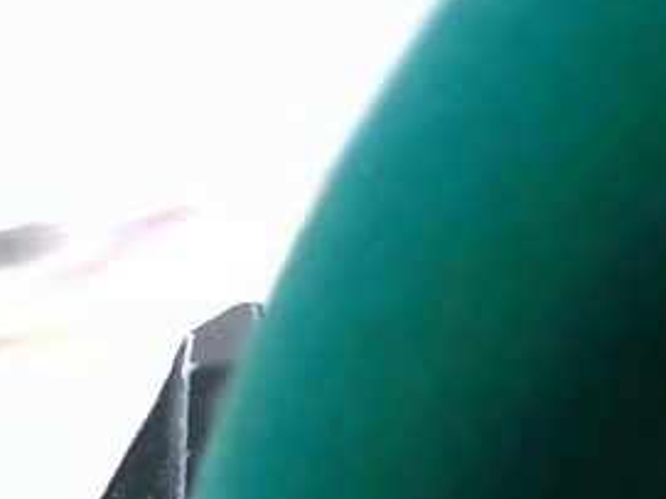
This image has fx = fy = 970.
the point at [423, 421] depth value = 4.9 centimetres
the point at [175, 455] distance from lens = 5.9 centimetres
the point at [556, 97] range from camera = 4.6 centimetres
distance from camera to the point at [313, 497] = 4.9 centimetres
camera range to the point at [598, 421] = 5.2 centimetres
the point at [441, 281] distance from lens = 4.8 centimetres
